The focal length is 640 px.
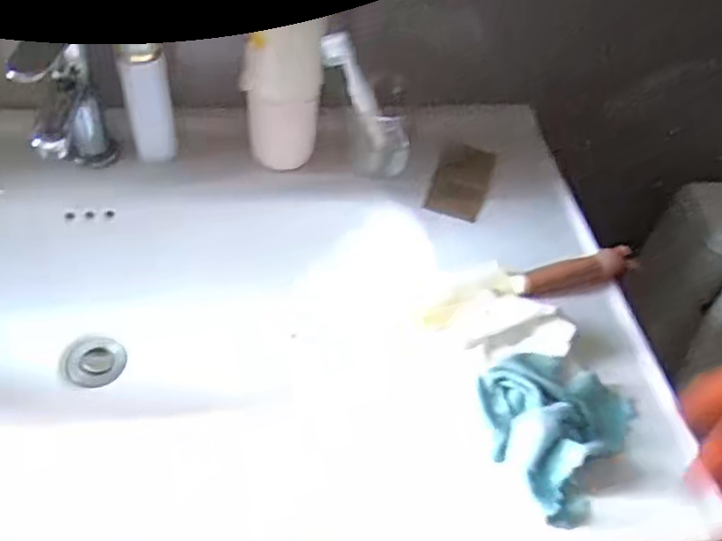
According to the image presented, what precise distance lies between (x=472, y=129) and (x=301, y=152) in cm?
19.8

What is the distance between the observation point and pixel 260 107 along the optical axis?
62.0cm

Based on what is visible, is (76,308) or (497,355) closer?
(497,355)

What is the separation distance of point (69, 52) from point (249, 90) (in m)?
0.163

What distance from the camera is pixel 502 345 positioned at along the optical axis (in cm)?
54.9

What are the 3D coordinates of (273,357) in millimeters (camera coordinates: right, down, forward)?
(-93, 92, 677)

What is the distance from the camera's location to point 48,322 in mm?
636

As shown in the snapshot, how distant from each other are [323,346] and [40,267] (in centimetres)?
29.7

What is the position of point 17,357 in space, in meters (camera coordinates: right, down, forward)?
(-0.343, 0.087, 0.624)

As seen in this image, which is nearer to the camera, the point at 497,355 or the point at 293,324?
the point at 497,355

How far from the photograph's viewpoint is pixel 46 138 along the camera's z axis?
518mm

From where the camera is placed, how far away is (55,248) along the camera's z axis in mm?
636

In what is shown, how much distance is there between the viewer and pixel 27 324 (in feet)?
2.064

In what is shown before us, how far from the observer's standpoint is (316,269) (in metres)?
0.673

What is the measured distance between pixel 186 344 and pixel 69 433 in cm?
14.5

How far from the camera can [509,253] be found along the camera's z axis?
2.091 feet

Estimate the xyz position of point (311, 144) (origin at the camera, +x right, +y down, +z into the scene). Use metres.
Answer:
(-0.051, -0.130, 0.666)

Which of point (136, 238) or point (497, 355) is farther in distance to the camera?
point (136, 238)

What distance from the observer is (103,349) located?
65.4 centimetres

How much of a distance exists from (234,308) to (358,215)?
0.538 ft

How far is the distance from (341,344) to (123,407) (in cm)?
23.5
